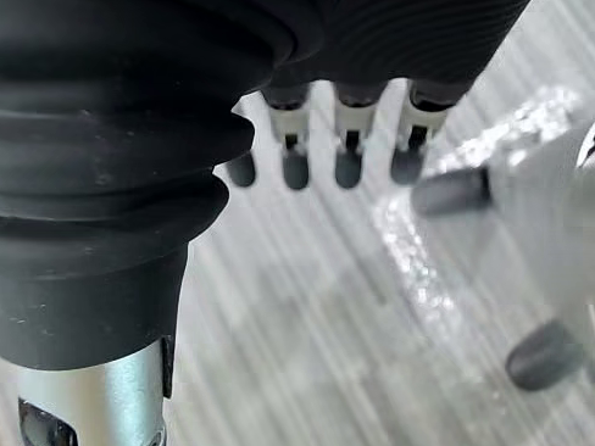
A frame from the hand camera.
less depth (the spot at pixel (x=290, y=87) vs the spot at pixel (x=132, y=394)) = the spot at pixel (x=132, y=394)
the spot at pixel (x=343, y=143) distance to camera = 16.1 cm
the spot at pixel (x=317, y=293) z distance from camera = 59.0 cm
